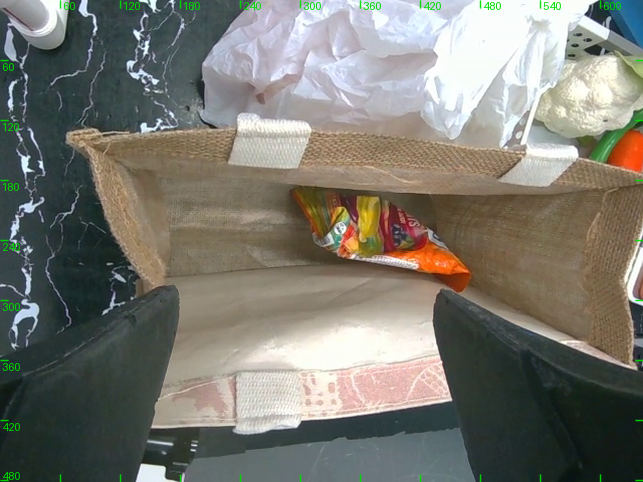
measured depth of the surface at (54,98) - 38.4cm
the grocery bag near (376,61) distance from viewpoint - 28.9cm
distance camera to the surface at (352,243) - 39.0cm
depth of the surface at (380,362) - 27.8cm
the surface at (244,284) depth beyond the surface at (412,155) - 15.4cm
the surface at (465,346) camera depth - 11.9cm
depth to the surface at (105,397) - 9.5cm
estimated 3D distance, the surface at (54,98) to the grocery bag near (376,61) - 29.3cm
